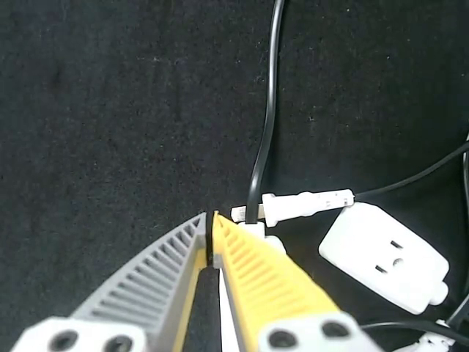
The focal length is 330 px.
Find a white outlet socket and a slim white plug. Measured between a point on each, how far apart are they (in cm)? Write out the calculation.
White outlet socket: at (385, 265), depth ≈ 13.5 cm
Slim white plug: at (307, 203), depth ≈ 14.2 cm
Offset in the image plane ≈ 3.8 cm
Depth offset = 14.2 - 13.5 = 0.7 cm
Distance = √(offset in the image plane² + depth offset²) = √(3.8² + 0.7²) = 3.9 cm
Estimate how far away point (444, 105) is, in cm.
16.1
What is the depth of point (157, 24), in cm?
16.8
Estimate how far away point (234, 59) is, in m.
0.17
